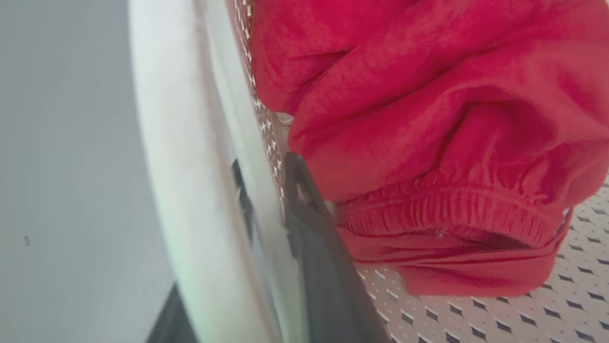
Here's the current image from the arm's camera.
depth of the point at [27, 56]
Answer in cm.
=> 41.7 cm
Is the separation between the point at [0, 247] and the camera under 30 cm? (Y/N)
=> N
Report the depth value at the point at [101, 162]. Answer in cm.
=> 43.2 cm
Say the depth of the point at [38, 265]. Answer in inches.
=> 16.9 in
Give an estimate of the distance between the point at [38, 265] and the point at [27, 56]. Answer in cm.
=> 30.0 cm
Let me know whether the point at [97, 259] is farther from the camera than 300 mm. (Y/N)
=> Y
